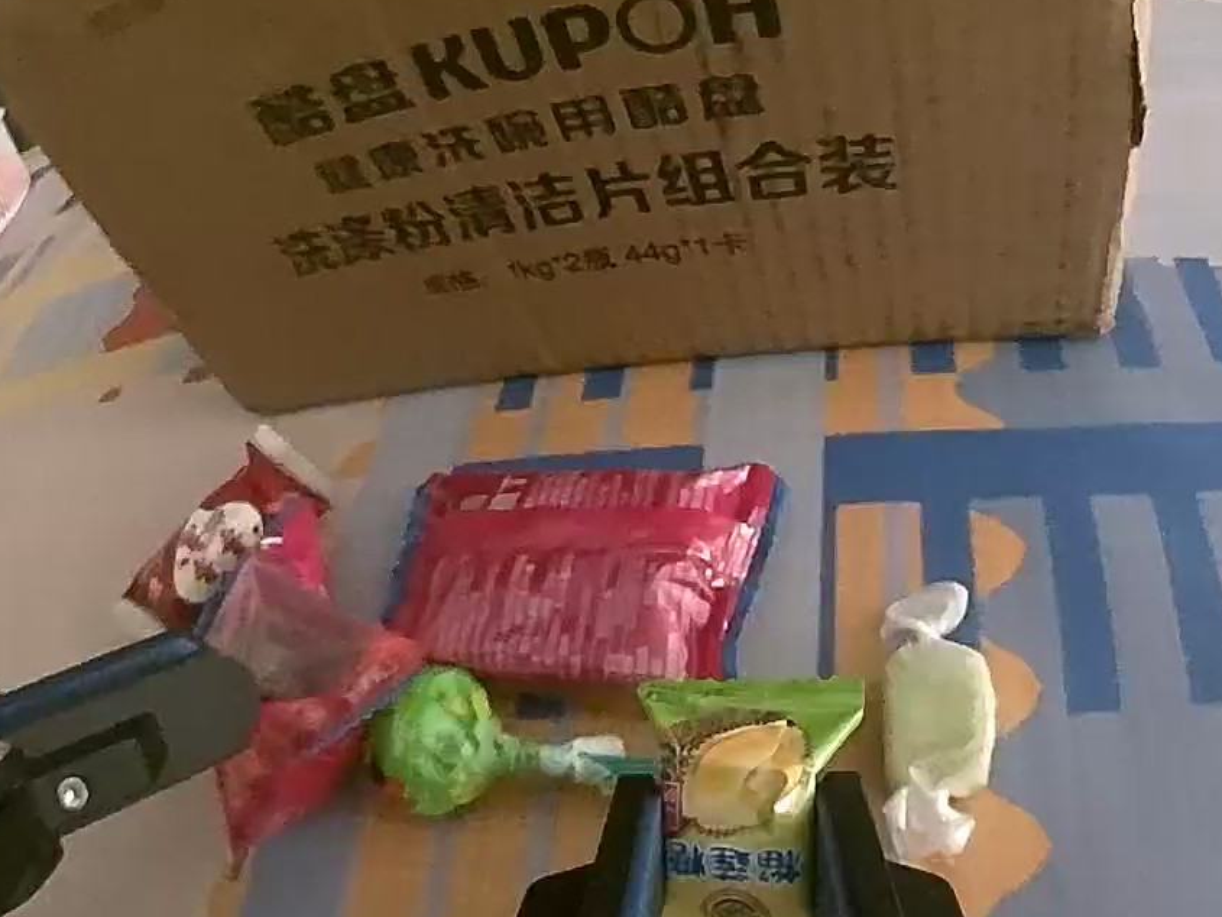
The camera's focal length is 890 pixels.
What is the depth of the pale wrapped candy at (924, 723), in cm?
14.1
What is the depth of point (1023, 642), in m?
0.151
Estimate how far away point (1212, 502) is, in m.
0.157
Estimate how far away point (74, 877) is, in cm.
16.1
